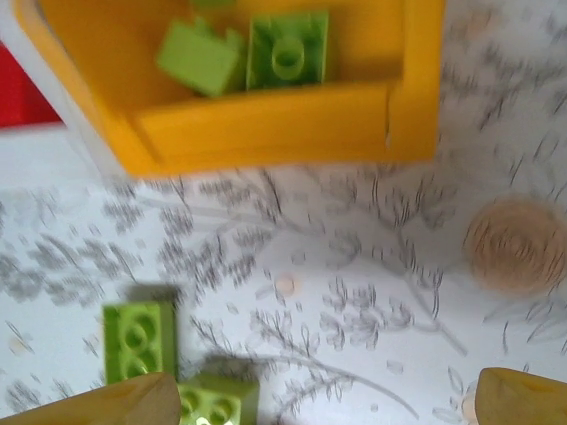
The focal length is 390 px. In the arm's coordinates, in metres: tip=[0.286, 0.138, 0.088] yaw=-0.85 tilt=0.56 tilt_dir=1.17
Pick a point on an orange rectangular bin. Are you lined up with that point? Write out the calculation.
Orange rectangular bin: pixel (374, 114)
Where the gripper would land: (372, 334)
Gap right in the image ≈ 0.009 m
Gap up in the image ≈ 0.077 m
Image right, in the arm's axes = (cos(yaw), sin(yaw)) = (cos(-0.85), sin(-0.85)) = (0.660, -0.751)
Image up, in the arm's axes = (-sin(yaw), cos(yaw)) = (0.751, 0.660)
Move = gap right * image right + gap up * image up = 0.009 * (0.660, -0.751) + 0.077 * (0.751, 0.660) = (0.064, 0.044) m
Goal = tip + move = (0.286, 0.138) + (0.064, 0.044) = (0.350, 0.182) m
Length of the move = sqrt(0.064^2 + 0.044^2) = 0.078 m
Lined up (within 0.02 m)? 0.078 >= 0.02, so no
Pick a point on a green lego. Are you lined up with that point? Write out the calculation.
Green lego: pixel (138, 329)
Where the gripper would land: (372, 334)
Gap right in the image ≈ -0.108 m
Gap up in the image ≈ 0.001 m
Image right, in the arm's axes = (cos(yaw), sin(yaw)) = (cos(-0.85), sin(-0.85)) = (0.660, -0.751)
Image up, in the arm's axes = (-sin(yaw), cos(yaw)) = (0.751, 0.660)
Move = gap right * image right + gap up * image up = -0.108 * (0.660, -0.751) + 0.001 * (0.751, 0.660) = (-0.071, 0.082) m
Goal = tip + move = (0.286, 0.138) + (-0.071, 0.082) = (0.215, 0.220) m
Length of the move = sqrt((-0.071)^2 + 0.082^2) = 0.108 m
Lined up (within 0.02 m)? 0.108 >= 0.02, so no
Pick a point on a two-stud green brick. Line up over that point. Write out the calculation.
Two-stud green brick: pixel (218, 415)
Where the gripper would land: (372, 334)
Gap right in the image ≈ -0.061 m
Gap up in the image ≈ -0.032 m
Image right, in the arm's axes = (cos(yaw), sin(yaw)) = (cos(-0.85), sin(-0.85)) = (0.660, -0.751)
Image up, in the arm's axes = (-sin(yaw), cos(yaw)) = (0.751, 0.660)
Move = gap right * image right + gap up * image up = -0.061 * (0.660, -0.751) + (-0.032) * (0.751, 0.660) = (-0.064, 0.025) m
Goal = tip + move = (0.286, 0.138) + (-0.064, 0.025) = (0.222, 0.163) m
Length of the move = sqrt((-0.064)^2 + 0.025^2) = 0.069 m
Lined up already (within 0.02 m)? 0.069 >= 0.02, so no
